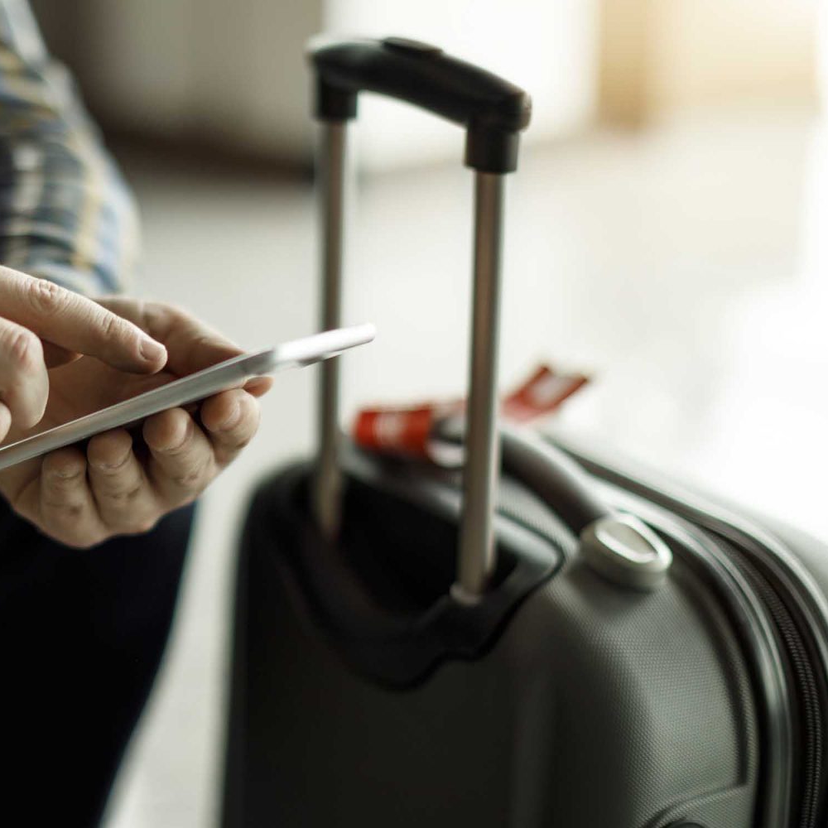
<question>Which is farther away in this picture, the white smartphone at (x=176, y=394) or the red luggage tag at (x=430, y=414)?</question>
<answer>The red luggage tag, by depth.</answer>
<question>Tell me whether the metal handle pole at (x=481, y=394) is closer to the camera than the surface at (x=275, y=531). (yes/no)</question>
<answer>yes</answer>
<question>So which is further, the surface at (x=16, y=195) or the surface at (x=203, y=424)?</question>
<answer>My answer is the surface at (x=16, y=195).</answer>
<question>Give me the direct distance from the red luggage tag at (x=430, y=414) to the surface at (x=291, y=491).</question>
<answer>The distance is about 3.3 inches.</answer>
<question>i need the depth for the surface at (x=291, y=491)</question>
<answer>Roughly 41.7 inches from the viewpoint.</answer>
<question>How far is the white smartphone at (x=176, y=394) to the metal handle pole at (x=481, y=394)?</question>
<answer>approx 6.4 inches</answer>
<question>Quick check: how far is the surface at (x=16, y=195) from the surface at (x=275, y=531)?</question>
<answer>~7.8 inches</answer>
